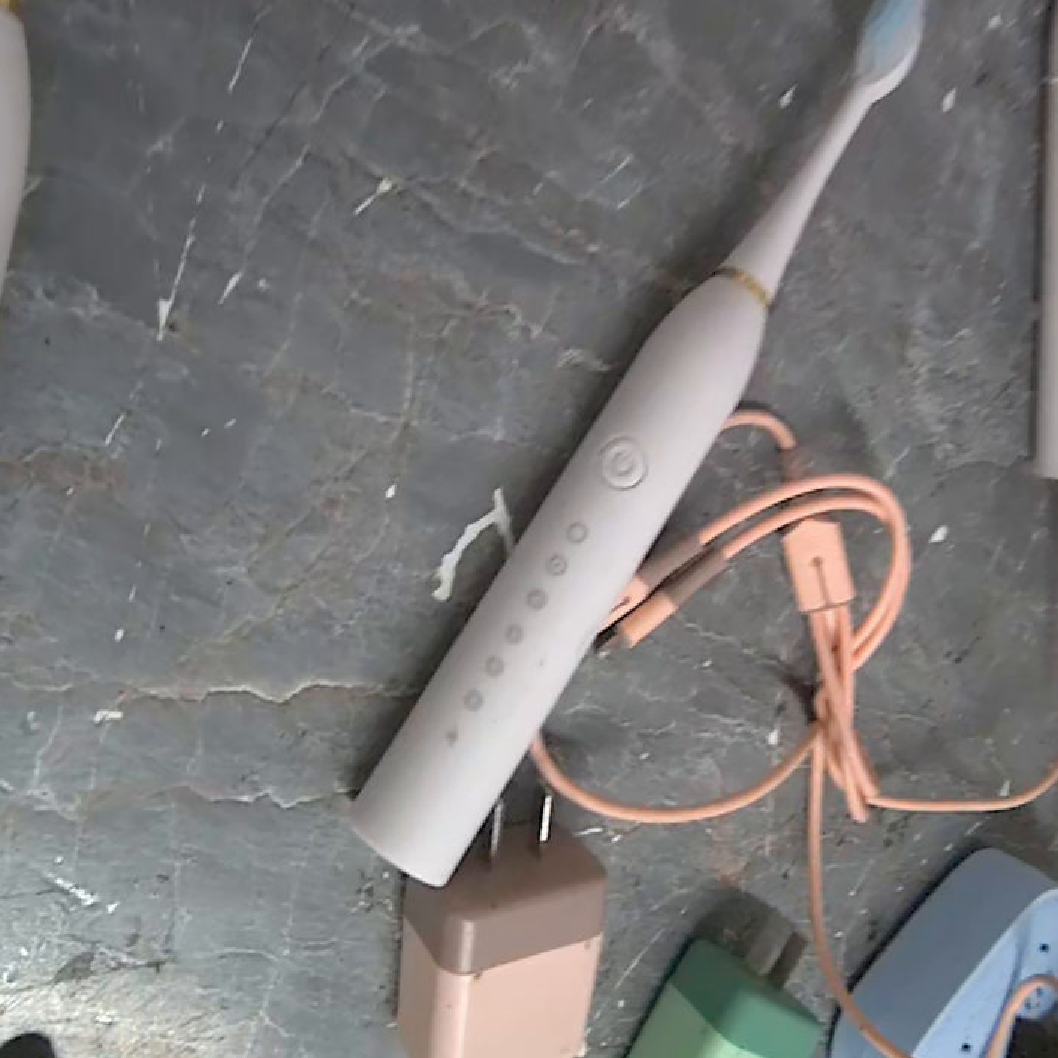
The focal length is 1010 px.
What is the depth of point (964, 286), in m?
0.286
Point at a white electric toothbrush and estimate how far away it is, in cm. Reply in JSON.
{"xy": [443, 772], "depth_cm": 20.0}
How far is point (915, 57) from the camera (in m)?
0.255
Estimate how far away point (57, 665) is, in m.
0.178
